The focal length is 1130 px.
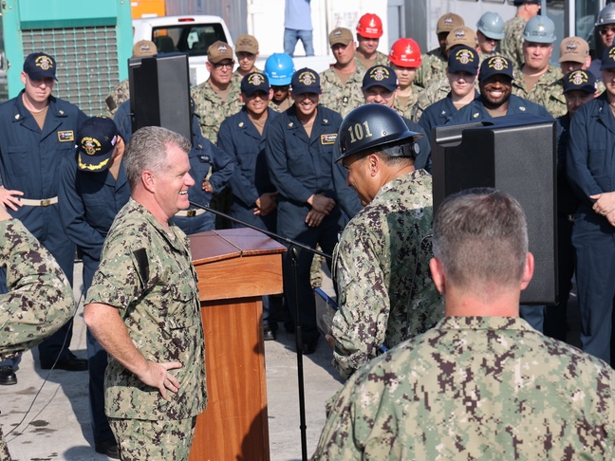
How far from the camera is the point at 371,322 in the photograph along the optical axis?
13.2ft

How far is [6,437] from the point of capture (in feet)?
22.7

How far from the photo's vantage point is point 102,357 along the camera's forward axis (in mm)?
6718

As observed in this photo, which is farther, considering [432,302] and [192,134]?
[192,134]

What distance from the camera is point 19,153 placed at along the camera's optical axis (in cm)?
815

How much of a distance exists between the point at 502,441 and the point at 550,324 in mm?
5566

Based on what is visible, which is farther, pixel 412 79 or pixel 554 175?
pixel 412 79

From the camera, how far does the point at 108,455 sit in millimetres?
6662

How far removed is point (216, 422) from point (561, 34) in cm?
985

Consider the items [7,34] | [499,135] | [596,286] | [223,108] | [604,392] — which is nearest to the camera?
[604,392]

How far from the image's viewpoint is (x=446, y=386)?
8.34 ft

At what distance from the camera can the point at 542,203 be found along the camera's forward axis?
4.09 m

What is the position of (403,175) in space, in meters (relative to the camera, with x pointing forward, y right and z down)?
(4.35, 0.37, -0.21)

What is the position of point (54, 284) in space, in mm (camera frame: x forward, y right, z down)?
(3486, -783, 166)

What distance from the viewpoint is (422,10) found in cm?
1986

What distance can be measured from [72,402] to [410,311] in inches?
155

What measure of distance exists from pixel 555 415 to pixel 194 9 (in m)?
22.5

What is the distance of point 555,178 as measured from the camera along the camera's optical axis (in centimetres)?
408

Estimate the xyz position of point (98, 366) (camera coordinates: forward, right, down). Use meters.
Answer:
(6.63, -1.23, 0.80)

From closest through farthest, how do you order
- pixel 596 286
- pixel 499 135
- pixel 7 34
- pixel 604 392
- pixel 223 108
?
pixel 604 392 → pixel 499 135 → pixel 596 286 → pixel 223 108 → pixel 7 34

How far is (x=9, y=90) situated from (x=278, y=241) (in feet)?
26.6

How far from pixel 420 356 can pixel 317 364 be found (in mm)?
5796

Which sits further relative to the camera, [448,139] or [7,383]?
[7,383]
